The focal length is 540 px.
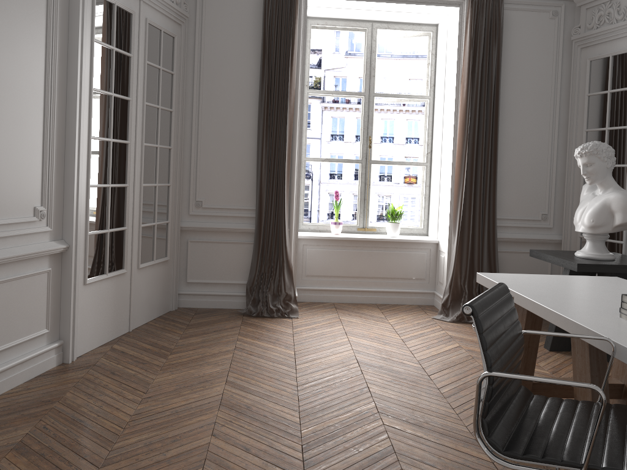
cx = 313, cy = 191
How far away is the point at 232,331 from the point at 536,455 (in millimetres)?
3188

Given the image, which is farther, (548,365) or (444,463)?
(548,365)

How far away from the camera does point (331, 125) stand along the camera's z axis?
8.78 metres

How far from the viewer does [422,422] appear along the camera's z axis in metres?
2.91

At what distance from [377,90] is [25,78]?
20.7ft

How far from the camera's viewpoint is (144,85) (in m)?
4.36

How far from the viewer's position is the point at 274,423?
111 inches

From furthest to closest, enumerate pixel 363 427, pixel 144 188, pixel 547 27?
1. pixel 547 27
2. pixel 144 188
3. pixel 363 427

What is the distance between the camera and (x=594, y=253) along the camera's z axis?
417cm

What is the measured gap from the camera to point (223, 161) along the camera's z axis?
17.0ft

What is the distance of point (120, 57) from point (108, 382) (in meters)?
2.29

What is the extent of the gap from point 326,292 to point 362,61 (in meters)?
4.52

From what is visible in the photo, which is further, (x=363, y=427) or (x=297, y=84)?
(x=297, y=84)

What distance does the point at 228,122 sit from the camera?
203 inches

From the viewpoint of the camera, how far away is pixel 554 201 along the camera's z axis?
537cm

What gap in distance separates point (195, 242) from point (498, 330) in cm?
379

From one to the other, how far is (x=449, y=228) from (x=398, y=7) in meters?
2.27

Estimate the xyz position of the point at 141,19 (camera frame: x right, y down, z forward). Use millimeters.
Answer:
(-1357, -1353, 4261)

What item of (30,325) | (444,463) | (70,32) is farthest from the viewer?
(70,32)

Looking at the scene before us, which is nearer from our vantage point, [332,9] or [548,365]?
[548,365]

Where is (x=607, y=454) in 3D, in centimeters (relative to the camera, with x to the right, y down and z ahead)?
(84, 75, 154)

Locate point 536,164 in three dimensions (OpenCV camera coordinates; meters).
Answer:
(2.21, -0.27, 5.36)

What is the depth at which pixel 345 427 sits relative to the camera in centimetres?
282
